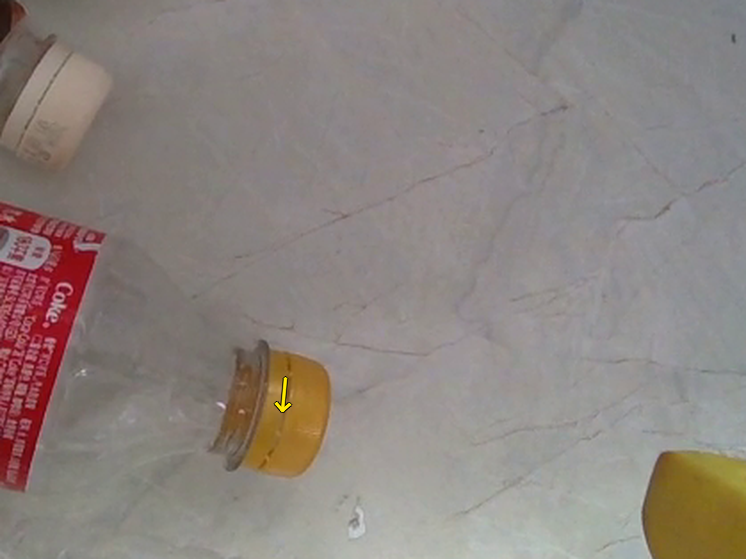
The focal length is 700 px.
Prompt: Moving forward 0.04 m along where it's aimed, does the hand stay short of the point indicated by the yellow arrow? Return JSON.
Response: {"answer": true}

